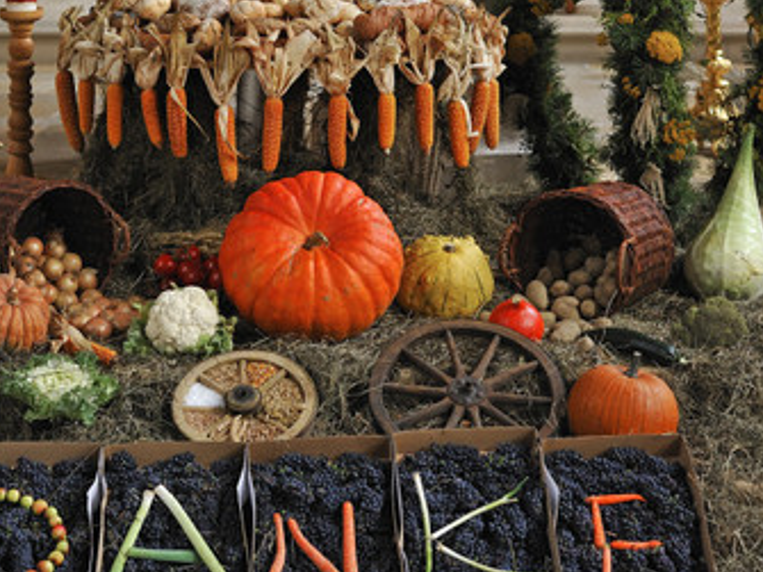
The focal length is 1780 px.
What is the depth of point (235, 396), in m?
4.012
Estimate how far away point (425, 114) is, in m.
4.996
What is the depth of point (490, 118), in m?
5.160
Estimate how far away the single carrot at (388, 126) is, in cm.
491.0
